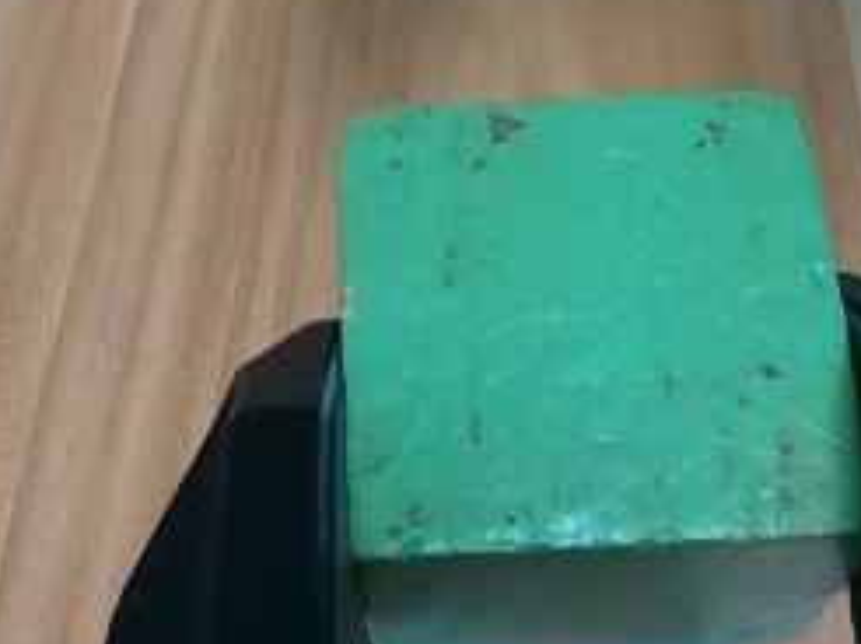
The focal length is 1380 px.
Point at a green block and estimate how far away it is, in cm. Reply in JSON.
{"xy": [607, 470], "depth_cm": 11.0}
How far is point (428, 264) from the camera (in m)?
0.120
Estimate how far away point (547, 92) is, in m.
0.249
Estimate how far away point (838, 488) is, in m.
0.109
